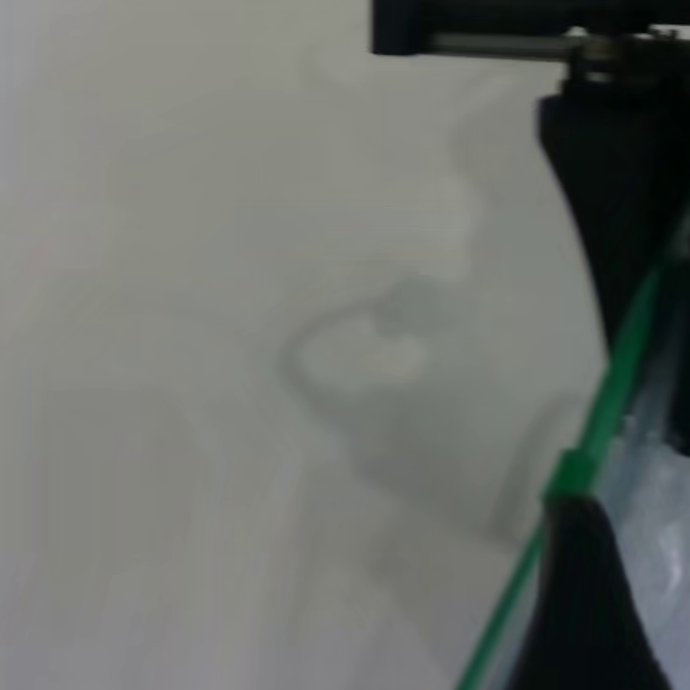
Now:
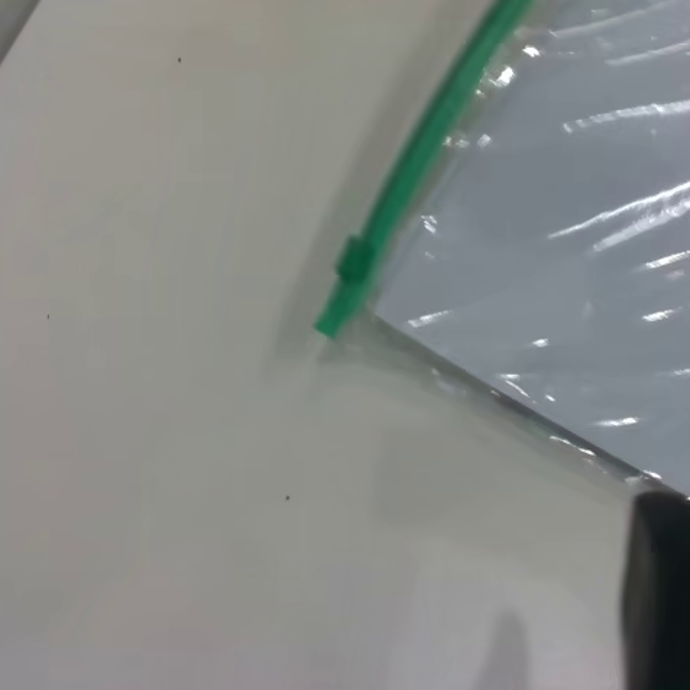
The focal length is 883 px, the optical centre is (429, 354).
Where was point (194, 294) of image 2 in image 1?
out of view
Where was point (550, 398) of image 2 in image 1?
out of view
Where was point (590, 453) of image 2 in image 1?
out of view
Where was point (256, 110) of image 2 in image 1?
out of view
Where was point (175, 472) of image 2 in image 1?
out of view
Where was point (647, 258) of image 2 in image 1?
out of view
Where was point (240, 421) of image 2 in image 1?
out of view
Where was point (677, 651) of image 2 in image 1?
on the gripper
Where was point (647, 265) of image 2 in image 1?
out of view
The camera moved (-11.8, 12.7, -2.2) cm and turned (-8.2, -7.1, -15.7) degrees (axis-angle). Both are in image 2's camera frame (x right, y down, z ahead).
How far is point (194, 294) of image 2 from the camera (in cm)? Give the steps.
Same point in image 1: out of view, so can't triangulate
Depth by eye ≈ 27.2 cm
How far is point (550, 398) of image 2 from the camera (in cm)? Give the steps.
Same point in image 1: out of view, so can't triangulate
Depth by eye ≈ 25.2 cm
